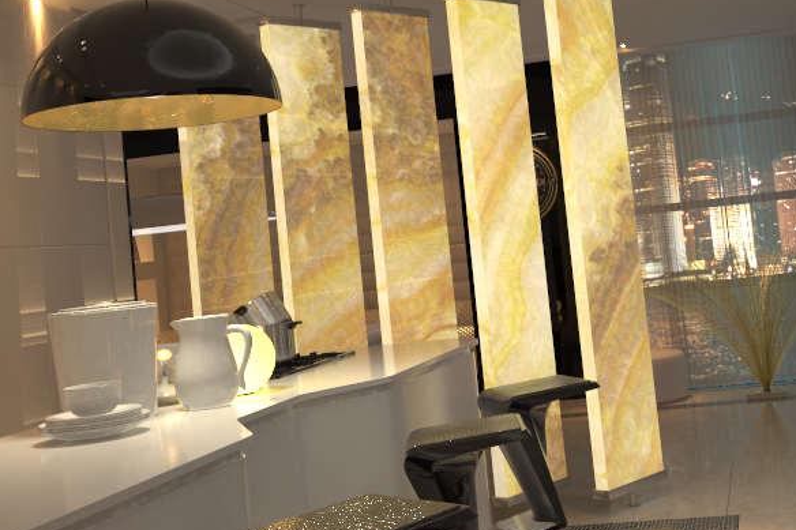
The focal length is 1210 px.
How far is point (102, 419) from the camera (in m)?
3.02
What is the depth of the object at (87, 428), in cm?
302.9
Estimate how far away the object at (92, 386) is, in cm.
303.5
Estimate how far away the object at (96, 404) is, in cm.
303.3
